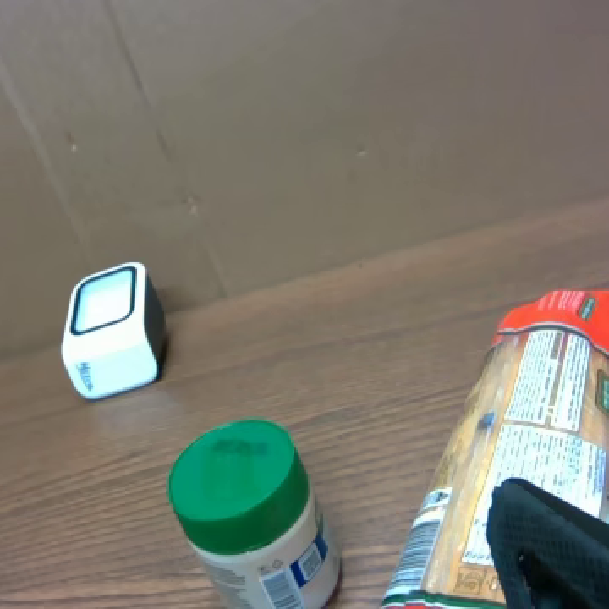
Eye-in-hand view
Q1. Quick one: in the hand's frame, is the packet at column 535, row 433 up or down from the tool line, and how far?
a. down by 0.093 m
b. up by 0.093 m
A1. a

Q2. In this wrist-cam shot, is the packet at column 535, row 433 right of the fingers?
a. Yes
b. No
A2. a

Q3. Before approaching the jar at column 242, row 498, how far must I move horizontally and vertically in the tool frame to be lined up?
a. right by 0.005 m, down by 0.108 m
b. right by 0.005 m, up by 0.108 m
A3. a

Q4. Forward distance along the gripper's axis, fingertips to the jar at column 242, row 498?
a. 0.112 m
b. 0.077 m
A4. a

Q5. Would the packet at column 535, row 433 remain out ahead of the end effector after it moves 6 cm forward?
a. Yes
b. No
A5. a

